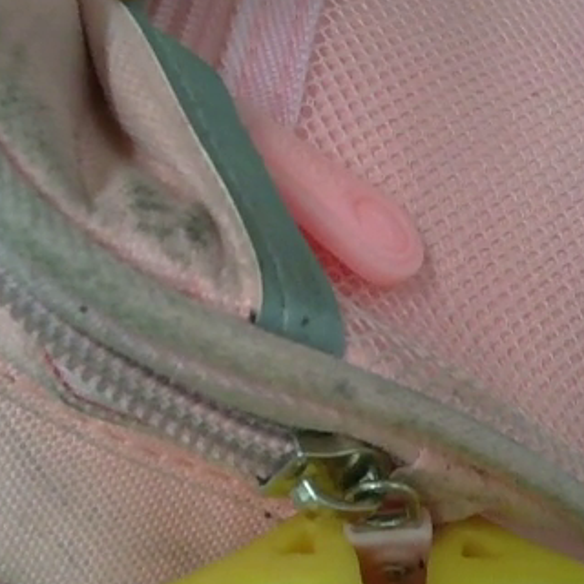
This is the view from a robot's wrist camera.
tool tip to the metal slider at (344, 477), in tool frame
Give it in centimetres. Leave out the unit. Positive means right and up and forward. -0.5, 2.0, -0.8
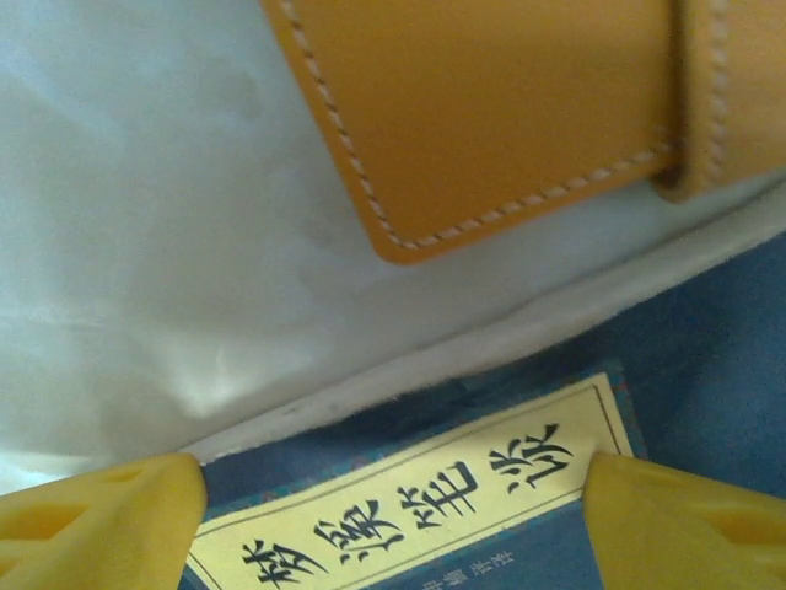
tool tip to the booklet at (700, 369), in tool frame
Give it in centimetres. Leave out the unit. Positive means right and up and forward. 5.7, 2.2, 0.5
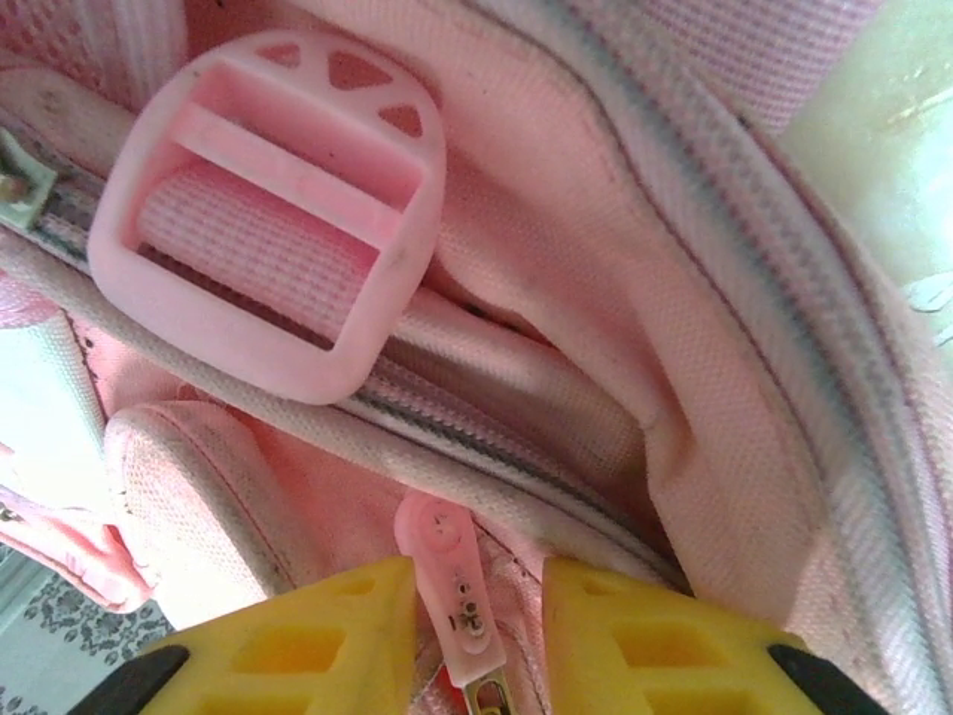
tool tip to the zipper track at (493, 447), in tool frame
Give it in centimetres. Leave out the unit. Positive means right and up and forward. 0.2, 2.6, 0.0
